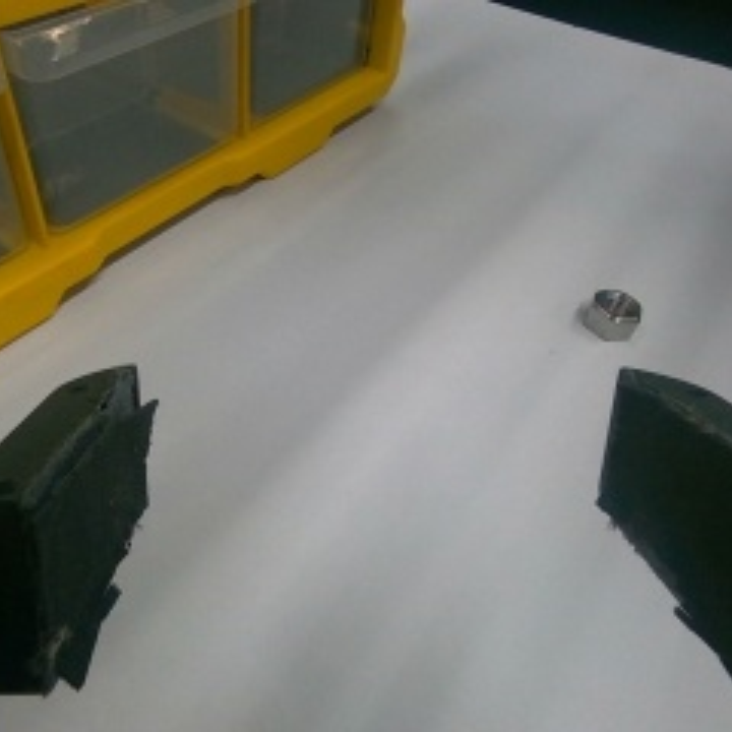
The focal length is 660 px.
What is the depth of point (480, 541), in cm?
22.0
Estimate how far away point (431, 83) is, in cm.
45.7
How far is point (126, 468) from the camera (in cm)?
9.0
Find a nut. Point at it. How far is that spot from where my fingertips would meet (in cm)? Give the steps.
Where the fingertips would meet: pixel (373, 410), depth ~ 11.4 cm
Nut: pixel (614, 315), depth ~ 29.1 cm
Forward = object depth - fingertip depth = 29.1 - 11.4 = 17.7 cm
Right of the fingertips ~ 12.1 cm
Down from the fingertips ~ -3.0 cm
Straight-line distance = sqrt(forward**2 + right**2 + down**2) = sqrt(17.7**2 + 12.1**2 + (-3.0)**2) = 21.6 cm
